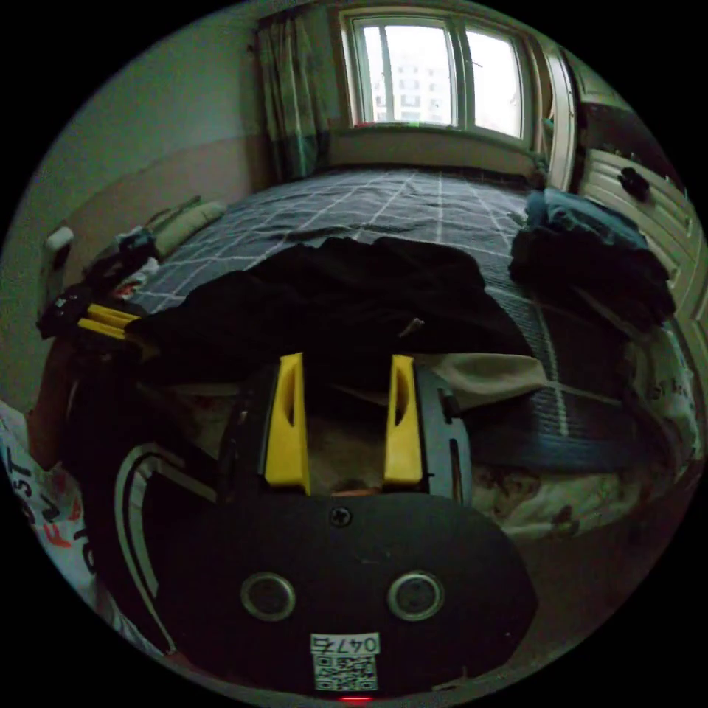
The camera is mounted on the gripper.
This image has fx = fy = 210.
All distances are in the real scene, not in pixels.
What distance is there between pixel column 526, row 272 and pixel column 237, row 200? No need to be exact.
Somewhere around 234 cm.
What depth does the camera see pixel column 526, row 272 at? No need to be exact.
It's 38 cm away.
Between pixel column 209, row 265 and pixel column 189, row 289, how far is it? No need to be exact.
Roughly 13 cm in a straight line.
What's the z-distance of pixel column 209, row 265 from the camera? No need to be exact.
52 cm.
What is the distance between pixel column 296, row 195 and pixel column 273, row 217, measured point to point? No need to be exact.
Somewhere around 50 cm.
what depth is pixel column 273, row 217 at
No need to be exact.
Estimated at 74 cm.
